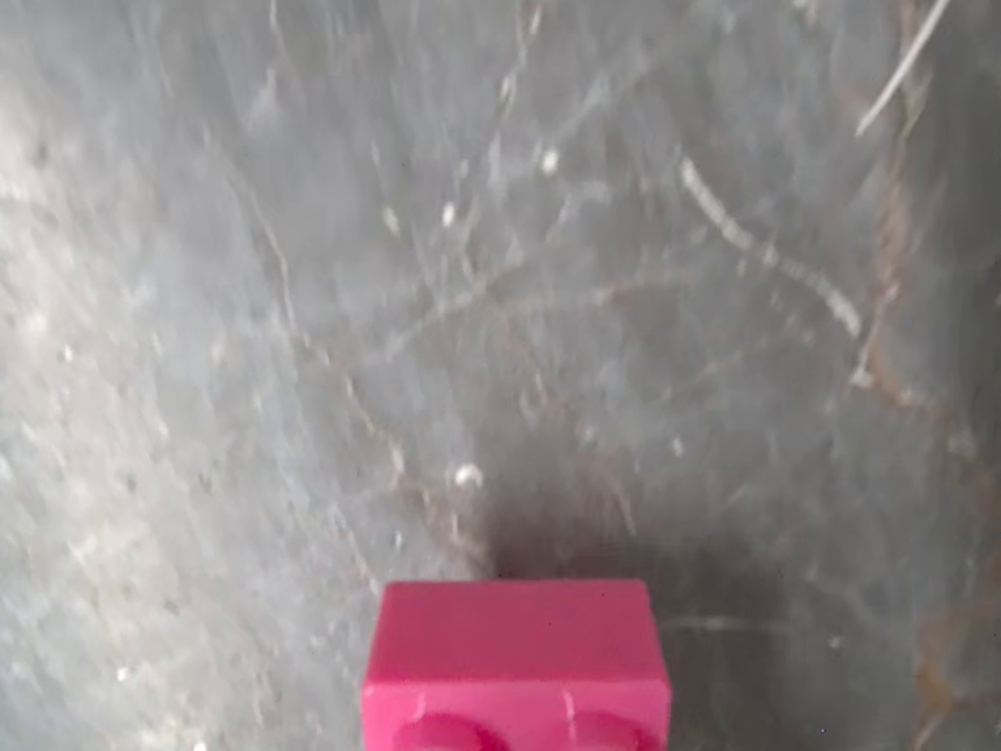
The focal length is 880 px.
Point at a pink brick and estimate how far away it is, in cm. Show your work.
Pixel: (520, 687)
Endpoints: (363, 705), (669, 700)
Size in pixels = sqrt((669 - 363)^2 + (705 - 700)^2) = 306 px
Real size ≈ 3.1 cm
Depth = focal length * real size / size in pixels = 880 * 3.1 / 306 = 8.9 cm
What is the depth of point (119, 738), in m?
0.134
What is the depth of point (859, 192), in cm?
11.6
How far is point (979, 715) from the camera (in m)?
0.138
